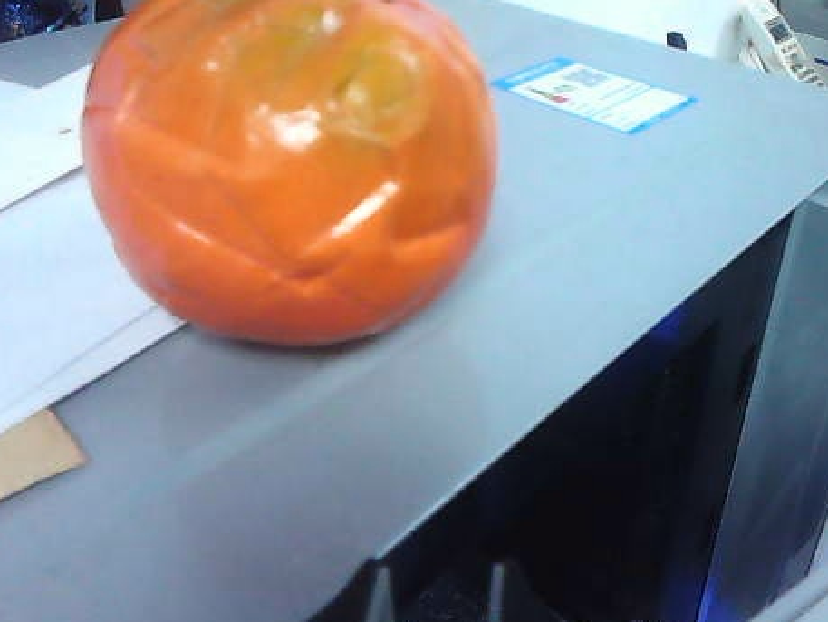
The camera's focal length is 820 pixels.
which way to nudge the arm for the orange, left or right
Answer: left
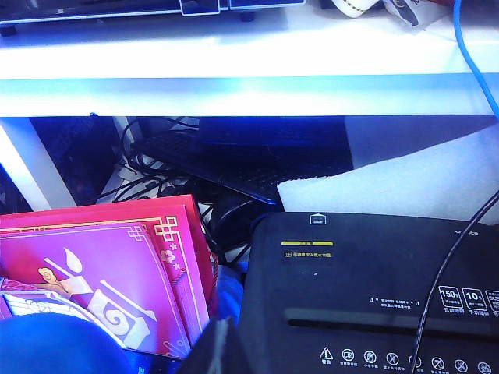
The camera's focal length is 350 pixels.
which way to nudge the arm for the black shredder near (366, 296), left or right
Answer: right
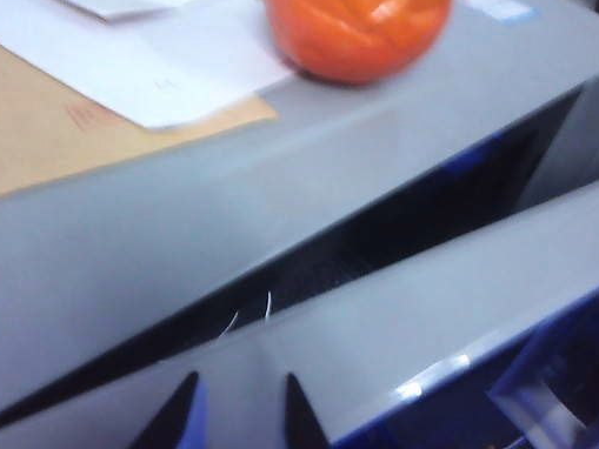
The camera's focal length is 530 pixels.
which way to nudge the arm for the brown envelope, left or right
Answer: left
